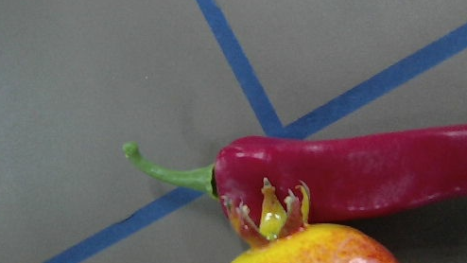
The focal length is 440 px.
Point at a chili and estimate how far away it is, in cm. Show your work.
Location: (370, 176)
Edge pixels: (344, 139), (349, 218)
Size in the image = √((349 − 344)² + (218 − 139)²) = 79 px
Actual size ≈ 3.1 cm
Depth = focal length × actual size / size in the image = 440 × 3.1 / 79 = 17.3 cm
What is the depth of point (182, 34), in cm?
24.2
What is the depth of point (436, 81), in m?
0.20
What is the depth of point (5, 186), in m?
0.27
